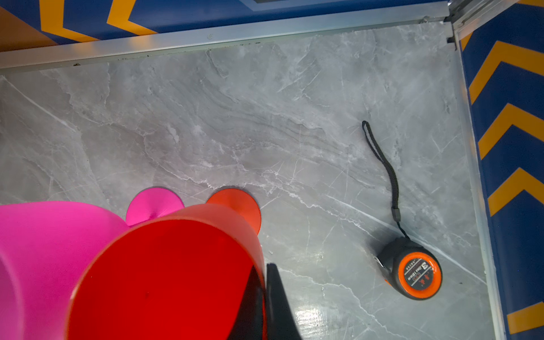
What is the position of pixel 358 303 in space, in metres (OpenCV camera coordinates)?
(0.118, 0.165, 0.241)

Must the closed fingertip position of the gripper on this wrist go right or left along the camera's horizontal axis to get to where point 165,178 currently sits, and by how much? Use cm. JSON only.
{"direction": "left", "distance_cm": 12.6}

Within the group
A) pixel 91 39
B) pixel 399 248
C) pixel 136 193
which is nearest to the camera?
pixel 399 248

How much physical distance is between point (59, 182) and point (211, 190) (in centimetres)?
19.1

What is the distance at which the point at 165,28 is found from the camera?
10.46 inches

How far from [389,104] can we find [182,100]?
0.272 meters

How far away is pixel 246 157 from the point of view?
0.246 m

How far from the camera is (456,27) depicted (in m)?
0.294

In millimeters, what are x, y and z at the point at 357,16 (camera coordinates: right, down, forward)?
(130, -195, 268)

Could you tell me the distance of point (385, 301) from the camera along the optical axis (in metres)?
0.242

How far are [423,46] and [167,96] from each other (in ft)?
1.139

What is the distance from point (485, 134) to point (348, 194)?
242mm

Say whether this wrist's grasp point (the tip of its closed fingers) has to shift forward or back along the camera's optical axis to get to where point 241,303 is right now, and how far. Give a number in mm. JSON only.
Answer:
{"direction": "back", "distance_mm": 25}

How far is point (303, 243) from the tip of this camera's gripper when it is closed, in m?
0.163

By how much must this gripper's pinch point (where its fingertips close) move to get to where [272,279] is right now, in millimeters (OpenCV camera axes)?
(4, -5, -15)

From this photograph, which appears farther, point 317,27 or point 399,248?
point 317,27

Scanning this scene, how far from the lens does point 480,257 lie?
0.806 ft

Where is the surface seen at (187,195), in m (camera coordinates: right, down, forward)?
(-0.100, 0.036, 0.243)

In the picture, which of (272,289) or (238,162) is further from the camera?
(238,162)

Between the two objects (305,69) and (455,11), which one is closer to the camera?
(305,69)

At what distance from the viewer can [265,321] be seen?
0.068 metres

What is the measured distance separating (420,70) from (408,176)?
0.439ft

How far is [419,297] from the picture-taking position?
0.205 metres

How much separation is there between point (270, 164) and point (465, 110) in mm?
324

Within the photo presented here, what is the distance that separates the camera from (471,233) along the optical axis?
24.7 cm

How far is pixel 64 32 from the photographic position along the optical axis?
0.252 m

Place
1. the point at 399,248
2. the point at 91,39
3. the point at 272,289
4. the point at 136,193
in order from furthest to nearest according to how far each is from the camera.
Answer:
the point at 91,39, the point at 136,193, the point at 399,248, the point at 272,289
